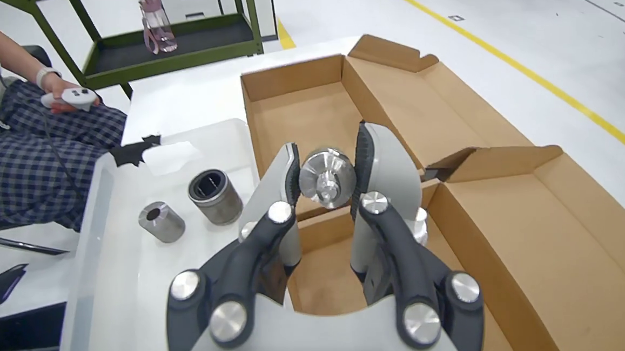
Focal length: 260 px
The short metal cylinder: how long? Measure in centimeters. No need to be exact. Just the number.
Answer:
6
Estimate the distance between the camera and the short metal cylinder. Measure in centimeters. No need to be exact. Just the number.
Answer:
32
